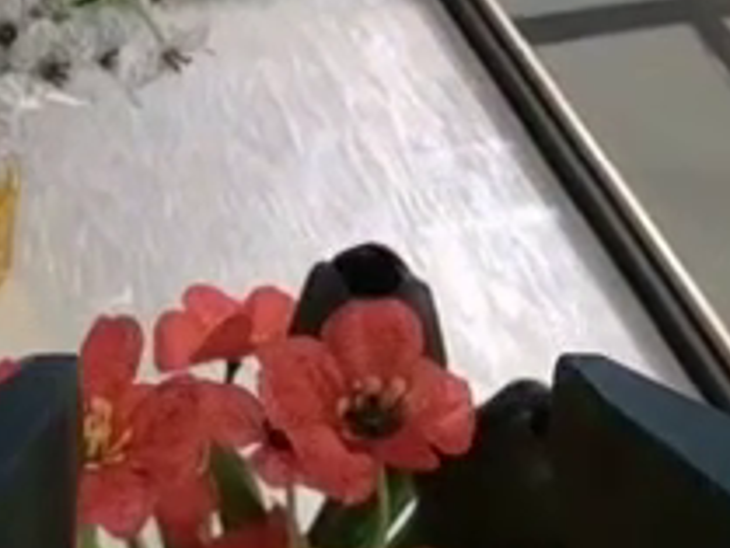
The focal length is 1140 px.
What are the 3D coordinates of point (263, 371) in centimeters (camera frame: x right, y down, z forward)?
(-1.6, 1.5, 17.7)

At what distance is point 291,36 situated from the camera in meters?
0.73

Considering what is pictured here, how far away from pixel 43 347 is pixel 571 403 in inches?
19.66

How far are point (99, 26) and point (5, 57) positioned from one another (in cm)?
3.3

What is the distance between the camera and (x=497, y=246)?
0.67 m

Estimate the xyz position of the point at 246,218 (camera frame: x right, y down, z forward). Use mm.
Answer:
(-69, -32, 642)

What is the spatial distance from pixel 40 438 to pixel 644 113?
2068mm

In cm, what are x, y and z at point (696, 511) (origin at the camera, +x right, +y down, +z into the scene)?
(2.3, 1.7, 8.4)

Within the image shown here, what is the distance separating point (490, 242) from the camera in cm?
67.0

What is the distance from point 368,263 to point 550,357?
424mm

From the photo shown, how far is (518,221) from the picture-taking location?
0.68 metres

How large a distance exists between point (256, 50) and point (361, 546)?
0.56 metres

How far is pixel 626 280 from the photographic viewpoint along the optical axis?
2.216 ft

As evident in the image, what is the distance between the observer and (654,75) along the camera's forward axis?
2.13m

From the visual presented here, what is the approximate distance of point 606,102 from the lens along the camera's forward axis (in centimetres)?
206.3

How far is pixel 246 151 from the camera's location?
2.202 feet

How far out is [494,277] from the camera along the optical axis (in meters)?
0.66
